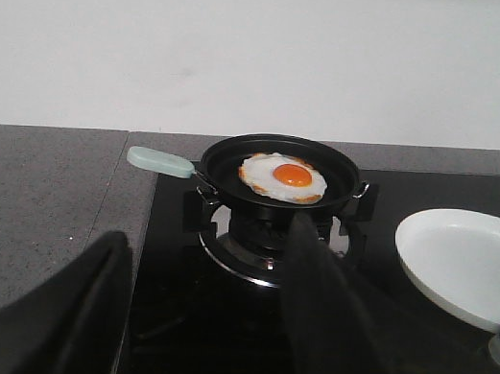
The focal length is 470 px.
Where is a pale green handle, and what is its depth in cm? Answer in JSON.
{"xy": [160, 161], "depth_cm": 43.1}
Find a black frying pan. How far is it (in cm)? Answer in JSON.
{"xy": [281, 211], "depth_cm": 41.5}
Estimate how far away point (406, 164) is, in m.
0.707
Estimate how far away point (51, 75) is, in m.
0.714
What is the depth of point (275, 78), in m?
0.721
